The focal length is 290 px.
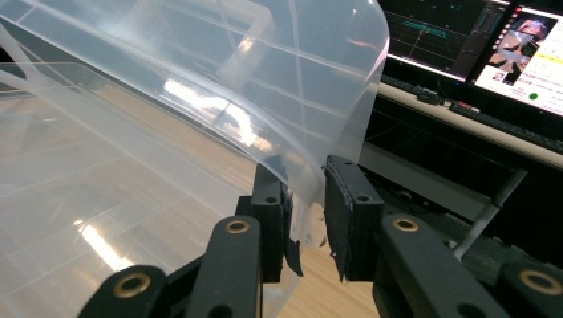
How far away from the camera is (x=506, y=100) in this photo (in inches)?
49.47

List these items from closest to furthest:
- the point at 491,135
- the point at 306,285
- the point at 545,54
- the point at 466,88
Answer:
the point at 306,285 < the point at 491,135 < the point at 545,54 < the point at 466,88

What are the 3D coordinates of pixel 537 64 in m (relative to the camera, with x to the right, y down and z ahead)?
(1.039, -0.386, 1.163)

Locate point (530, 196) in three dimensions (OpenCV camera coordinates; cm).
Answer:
(143.0, 21.7, 164.2)

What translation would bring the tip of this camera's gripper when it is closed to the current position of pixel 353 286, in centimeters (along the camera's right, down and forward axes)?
(8.1, 15.2, 24.3)

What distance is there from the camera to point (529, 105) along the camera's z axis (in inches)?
48.09

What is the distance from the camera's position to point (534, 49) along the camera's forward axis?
1.154m

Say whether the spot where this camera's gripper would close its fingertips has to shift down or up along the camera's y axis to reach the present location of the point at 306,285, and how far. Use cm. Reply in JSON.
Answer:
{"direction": "down", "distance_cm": 14.2}

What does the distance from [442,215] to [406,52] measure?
113.6 cm

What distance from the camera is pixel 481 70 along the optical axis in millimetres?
1261

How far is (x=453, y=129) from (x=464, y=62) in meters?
0.528

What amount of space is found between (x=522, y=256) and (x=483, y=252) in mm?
297

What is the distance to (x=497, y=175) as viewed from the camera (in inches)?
65.67

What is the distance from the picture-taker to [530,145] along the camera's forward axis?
1016 mm

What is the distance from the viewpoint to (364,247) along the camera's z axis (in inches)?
2.96

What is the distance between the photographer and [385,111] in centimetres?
104.0

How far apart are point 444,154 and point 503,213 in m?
0.505

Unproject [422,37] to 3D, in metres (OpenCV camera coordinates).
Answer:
(0.661, -0.566, 1.335)

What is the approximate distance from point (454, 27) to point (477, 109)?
1.257 ft

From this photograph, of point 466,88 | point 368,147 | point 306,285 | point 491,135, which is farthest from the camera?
point 368,147

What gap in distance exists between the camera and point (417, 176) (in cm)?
155.1

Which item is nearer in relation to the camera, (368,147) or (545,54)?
(545,54)

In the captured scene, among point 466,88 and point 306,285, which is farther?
point 466,88

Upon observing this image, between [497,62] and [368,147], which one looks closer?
[497,62]

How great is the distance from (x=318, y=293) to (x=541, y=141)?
1.246m

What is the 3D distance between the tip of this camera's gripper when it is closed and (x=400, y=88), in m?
1.348
